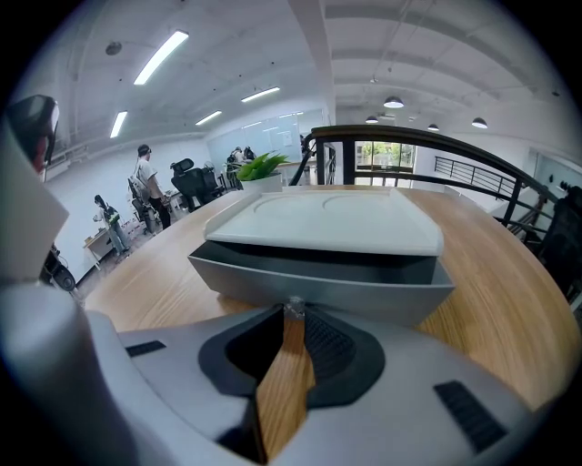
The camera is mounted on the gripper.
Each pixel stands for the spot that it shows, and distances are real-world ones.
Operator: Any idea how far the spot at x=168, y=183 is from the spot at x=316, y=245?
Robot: 520.0 cm
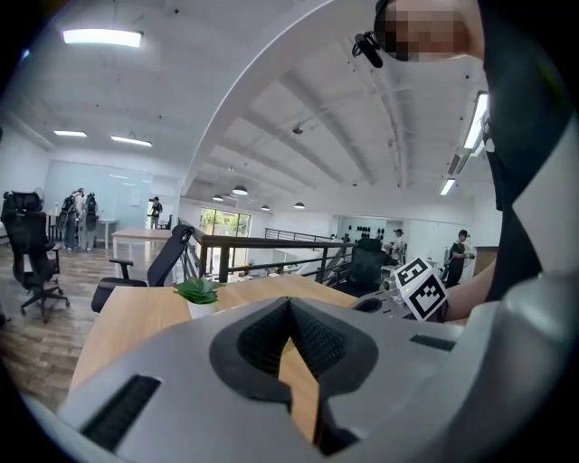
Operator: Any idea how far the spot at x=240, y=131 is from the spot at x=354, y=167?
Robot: 381.1 cm
